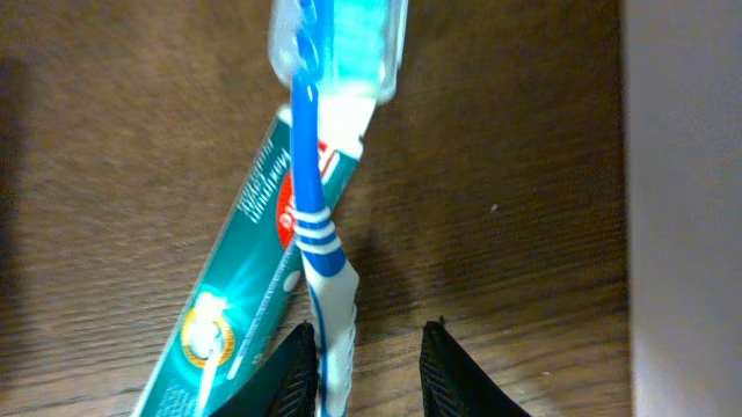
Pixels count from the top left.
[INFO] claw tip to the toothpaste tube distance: 0.034 meters
